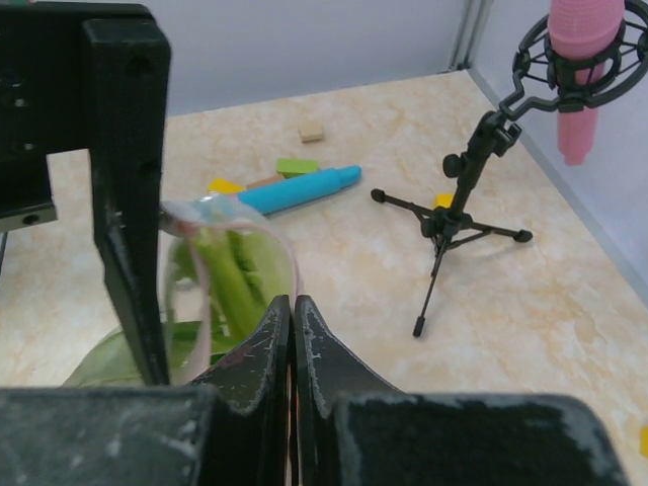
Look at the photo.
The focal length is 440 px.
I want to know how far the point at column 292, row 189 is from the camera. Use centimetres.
Close to 54.1 centimetres.
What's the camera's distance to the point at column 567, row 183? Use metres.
The point at column 567, row 183 sits about 0.600 metres away.
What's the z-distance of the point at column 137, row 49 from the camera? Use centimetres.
11.2 centimetres.
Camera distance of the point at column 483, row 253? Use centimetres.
Looks like 52.7 centimetres.
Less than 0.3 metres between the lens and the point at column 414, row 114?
no
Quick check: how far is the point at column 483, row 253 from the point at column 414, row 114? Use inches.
Estimated: 10.2 inches.
